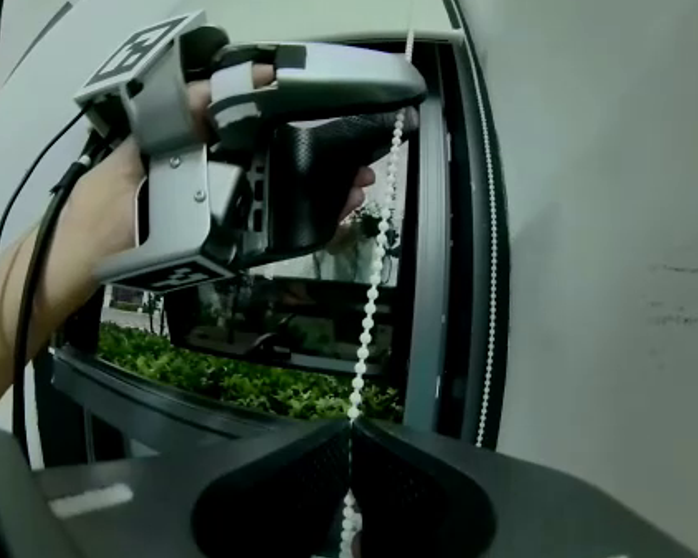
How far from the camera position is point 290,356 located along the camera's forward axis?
594 mm

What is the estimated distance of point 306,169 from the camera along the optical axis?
0.137 m

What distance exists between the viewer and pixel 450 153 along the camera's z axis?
0.275 m

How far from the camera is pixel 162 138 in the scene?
0.085 meters

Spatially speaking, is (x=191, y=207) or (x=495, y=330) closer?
(x=191, y=207)

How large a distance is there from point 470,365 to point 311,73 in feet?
0.722

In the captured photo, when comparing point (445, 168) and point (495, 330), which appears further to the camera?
point (445, 168)

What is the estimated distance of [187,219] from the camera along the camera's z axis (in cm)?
8.9

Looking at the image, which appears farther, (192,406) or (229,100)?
(192,406)

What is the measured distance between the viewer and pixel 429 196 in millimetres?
260

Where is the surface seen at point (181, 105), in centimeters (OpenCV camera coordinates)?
(-6.7, -7.0, 8.0)

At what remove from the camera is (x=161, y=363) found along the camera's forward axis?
700 mm

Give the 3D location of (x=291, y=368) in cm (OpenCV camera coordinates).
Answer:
(-14.5, 22.3, 59.6)

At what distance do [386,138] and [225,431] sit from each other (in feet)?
1.047

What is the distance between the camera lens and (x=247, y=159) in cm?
13.3

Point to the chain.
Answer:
(371, 280)

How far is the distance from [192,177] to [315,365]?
55.8 centimetres

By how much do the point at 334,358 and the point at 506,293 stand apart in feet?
1.521
